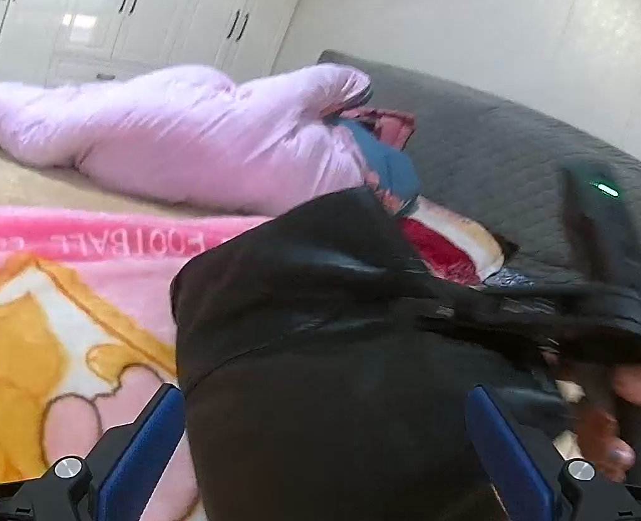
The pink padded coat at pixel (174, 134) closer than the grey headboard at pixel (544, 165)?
Yes.
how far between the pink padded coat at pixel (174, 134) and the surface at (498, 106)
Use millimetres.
1255 mm.
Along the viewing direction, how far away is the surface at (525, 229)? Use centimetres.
116.4 cm.
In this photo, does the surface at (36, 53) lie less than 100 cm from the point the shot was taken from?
No.
